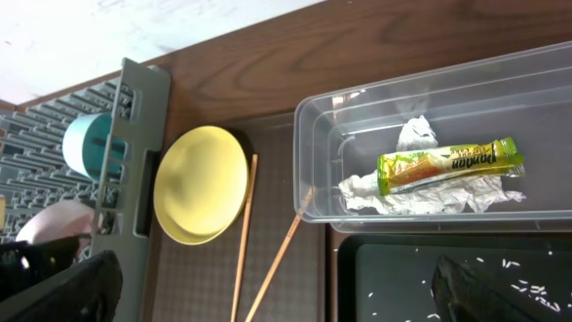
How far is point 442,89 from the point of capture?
1.103 ft

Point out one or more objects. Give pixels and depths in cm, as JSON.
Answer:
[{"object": "green-and-yellow wrapper", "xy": [446, 164], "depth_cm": 32.8}]

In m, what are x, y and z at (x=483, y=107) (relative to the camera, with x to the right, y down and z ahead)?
(0.213, -0.057, 0.348)

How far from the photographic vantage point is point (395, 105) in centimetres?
35.8

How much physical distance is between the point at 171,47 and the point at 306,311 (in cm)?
53.3

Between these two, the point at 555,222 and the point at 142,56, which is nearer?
the point at 555,222

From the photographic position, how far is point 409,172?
33.8cm

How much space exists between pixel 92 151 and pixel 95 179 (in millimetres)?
46

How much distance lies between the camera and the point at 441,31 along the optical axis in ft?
1.31

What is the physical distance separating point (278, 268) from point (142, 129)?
1.090ft

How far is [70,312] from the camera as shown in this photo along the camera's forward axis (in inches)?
2.82

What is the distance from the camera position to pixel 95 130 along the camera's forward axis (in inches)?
19.12

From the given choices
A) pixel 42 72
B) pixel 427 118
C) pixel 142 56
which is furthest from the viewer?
pixel 42 72

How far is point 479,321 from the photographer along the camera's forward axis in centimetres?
7.9

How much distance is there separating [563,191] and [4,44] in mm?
933

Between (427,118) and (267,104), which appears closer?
(427,118)

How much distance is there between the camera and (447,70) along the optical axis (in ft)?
1.02

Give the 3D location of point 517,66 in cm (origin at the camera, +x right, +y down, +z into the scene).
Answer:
(21.6, -8.8, 30.2)
